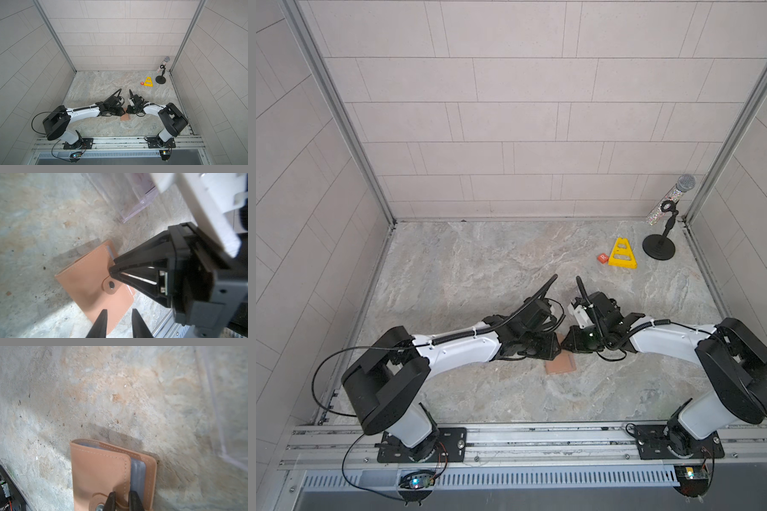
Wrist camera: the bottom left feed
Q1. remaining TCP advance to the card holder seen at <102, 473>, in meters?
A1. 0.014 meters

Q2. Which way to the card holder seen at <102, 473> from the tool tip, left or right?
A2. left

